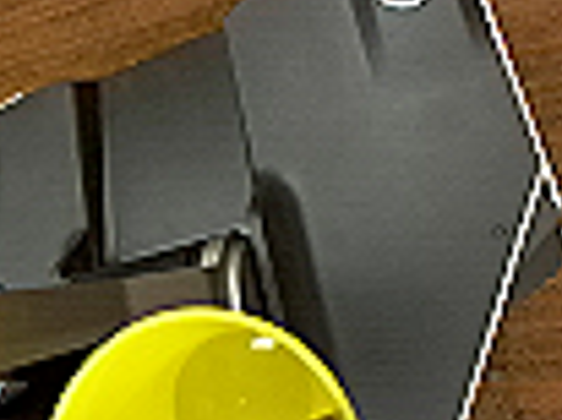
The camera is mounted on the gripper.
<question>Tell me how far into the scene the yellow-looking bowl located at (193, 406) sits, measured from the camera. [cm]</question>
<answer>Roughly 17.2 centimetres.</answer>
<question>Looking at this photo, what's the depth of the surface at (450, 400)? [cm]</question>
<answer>Roughly 36.0 centimetres.</answer>
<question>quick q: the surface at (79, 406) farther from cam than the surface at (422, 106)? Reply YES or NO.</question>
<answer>NO</answer>
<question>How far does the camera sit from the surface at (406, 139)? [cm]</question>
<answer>I'd estimate 42.1 centimetres.</answer>
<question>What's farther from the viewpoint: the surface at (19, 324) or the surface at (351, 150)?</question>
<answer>My answer is the surface at (351, 150).</answer>
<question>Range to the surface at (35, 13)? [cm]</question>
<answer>About 83.3 centimetres from the camera.</answer>
